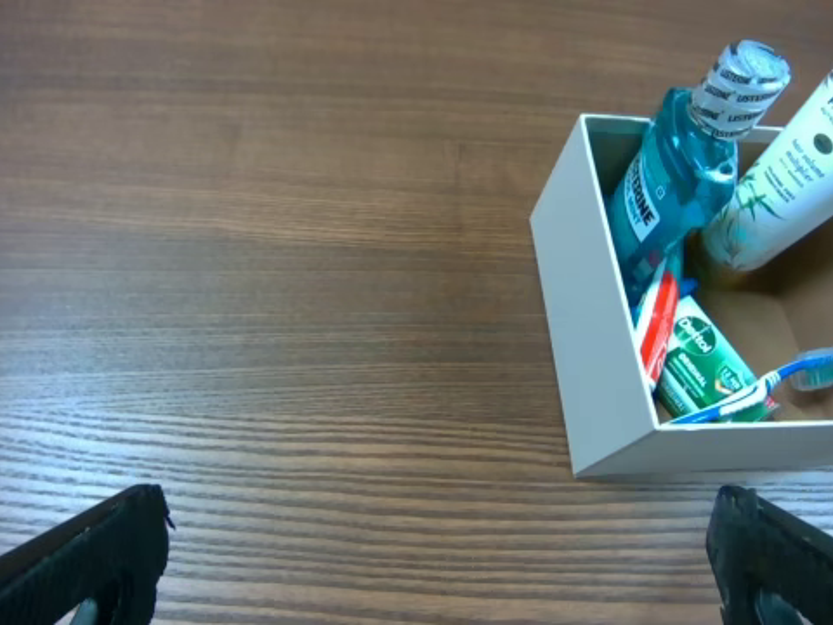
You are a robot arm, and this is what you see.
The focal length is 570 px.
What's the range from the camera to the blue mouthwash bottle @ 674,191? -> 28.4 cm
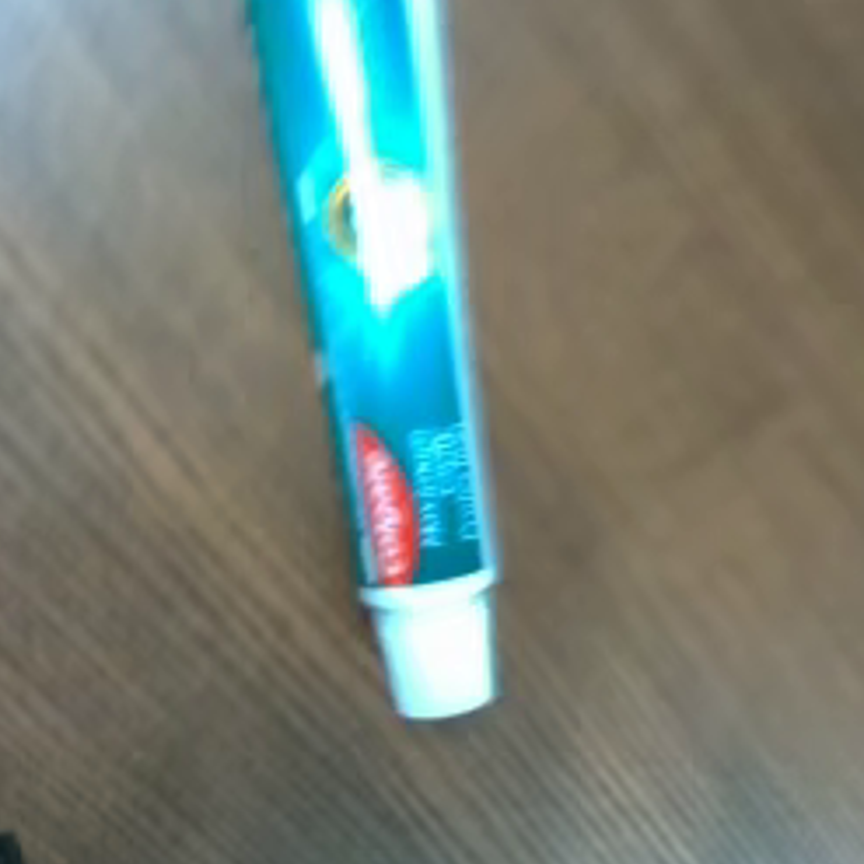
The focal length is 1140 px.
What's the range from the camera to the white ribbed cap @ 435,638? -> 17.5 cm
